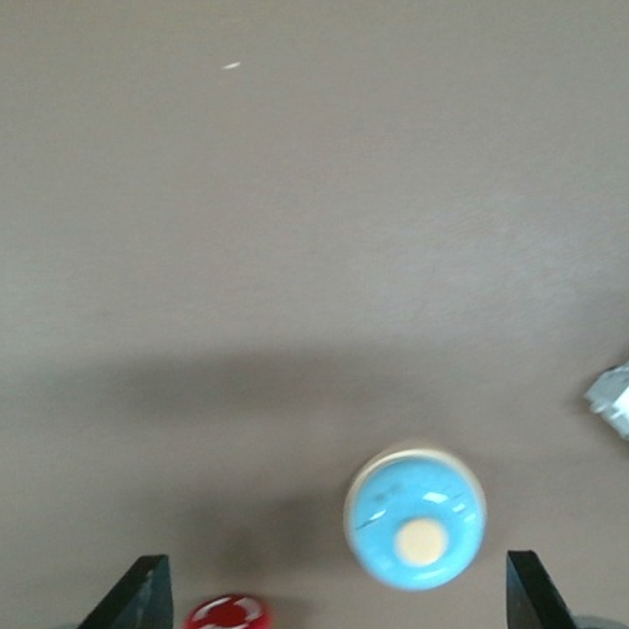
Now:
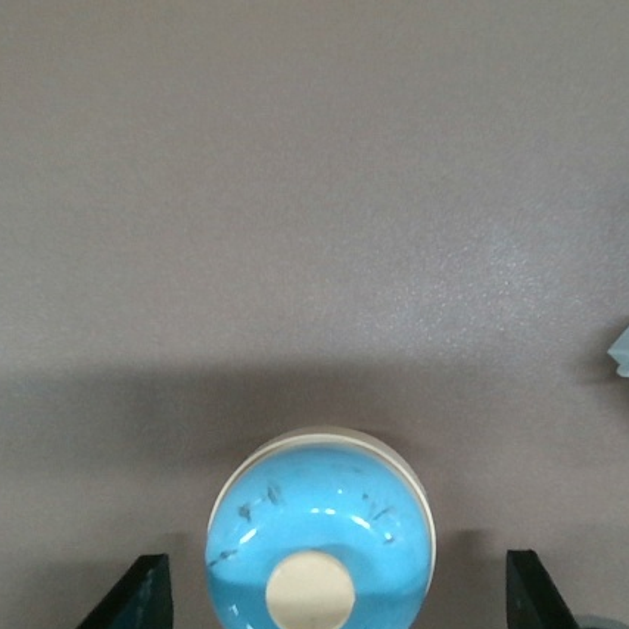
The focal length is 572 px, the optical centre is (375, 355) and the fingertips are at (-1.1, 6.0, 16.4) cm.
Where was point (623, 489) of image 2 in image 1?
[595, 478]
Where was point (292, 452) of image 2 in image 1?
[400, 463]
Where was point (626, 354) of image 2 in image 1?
[595, 398]
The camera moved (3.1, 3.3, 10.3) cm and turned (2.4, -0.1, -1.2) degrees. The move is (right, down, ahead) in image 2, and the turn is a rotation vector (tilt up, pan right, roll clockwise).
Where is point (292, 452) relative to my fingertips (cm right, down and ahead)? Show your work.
Same point in image 1: (400, 463)
Lens distortion: small
With the camera's turn undone = (400, 463) rotated by (-2.4, 0.1, 1.2) degrees = (399, 489)
Disparity in x = 399 - 292 = 107 px
Pixels from centre = 399 - 375 = 24 px
Depth = (focal length × move right - pixels from centre × move ahead) / disparity = (572 × 3.1 - 24 × 10.3) / 107 = (1773.2 - 247.2) / 107 = 1526 / 107 = 14.3 cm
Right of the camera = (x - centre x) × depth / focal length = (292 - 375) × 14.3 / 572 = -2.1 cm
Down from the camera = (y - centre y) × depth / focal length = (452 - 355) × 14.3 / 572 = 2.4 cm
Offset = (right, down, depth) - fingertips = (-2.1, 2.4, 14.3) - (-1.1, 6.0, 16.4) = (-1.0, -3.6, -2.1) cm
If I closed now, would that point be between the fingertips? no
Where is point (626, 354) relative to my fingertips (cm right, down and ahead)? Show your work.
Same point in image 1: (595, 398)
Lens distortion: small
With the camera's turn undone = (595, 398) rotated by (-2.4, 0.1, 1.2) degrees = (596, 427)
Disparity in y = 427 - 354 = 73 px
Pixels from centre = 427 - 355 = 72 px
Depth = (focal length × move down - pixels from centre × move ahead) / disparity = (572 × 3.3 - 72 × 10.3) / 73 = (1887.6 - 741.6) / 73 = 1146 / 73 = 15.7 cm
Right of the camera = (x - centre x) × depth / focal length = (626 - 375) × 15.7 / 572 = 6.9 cm
Down from the camera = (y - centre y) × depth / focal length = (354 - 355) × 15.7 / 572 = 0.0 cm
Offset = (right, down, depth) - fingertips = (6.9, 0.0, 15.7) - (-1.1, 6.0, 16.4) = (8.0, -6.0, -0.7) cm
If I closed now, would that point be between the fingertips? no
